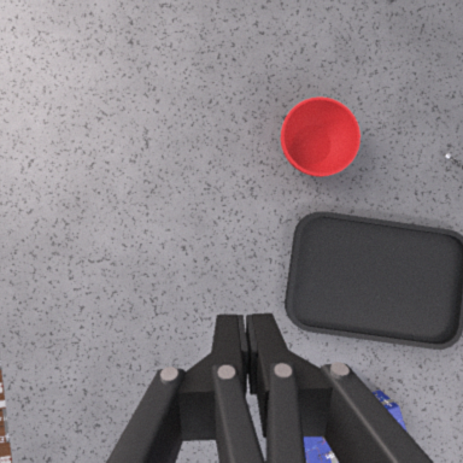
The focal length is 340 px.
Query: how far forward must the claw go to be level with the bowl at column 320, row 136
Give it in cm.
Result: About 34 cm.
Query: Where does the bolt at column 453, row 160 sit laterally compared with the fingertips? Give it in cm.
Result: 29 cm to the right.
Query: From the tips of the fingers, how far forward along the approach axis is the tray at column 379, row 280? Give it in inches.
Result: About 10 in.
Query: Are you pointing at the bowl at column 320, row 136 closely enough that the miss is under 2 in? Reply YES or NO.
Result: NO.
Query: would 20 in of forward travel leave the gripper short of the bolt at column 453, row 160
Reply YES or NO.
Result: NO.
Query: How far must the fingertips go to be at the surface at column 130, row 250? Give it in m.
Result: About 0.32 m.
